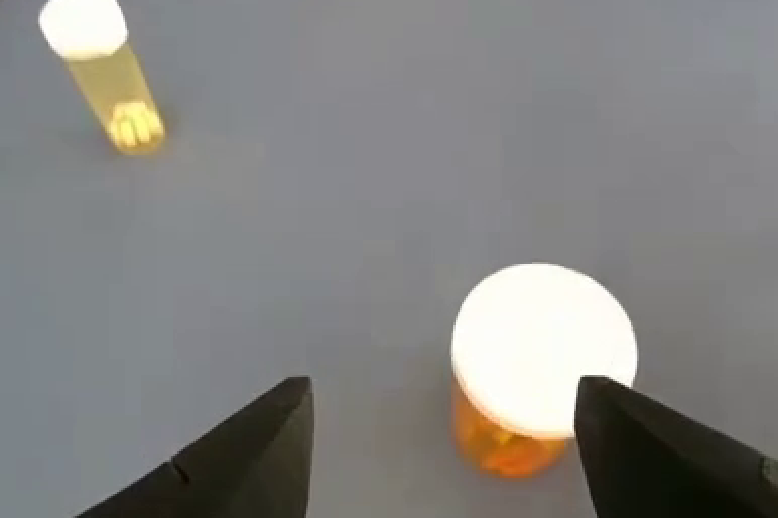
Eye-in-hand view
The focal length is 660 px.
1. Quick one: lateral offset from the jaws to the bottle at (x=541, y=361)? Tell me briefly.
My estimate is 0.9in right.
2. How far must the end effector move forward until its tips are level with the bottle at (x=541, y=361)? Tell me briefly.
1.9in.
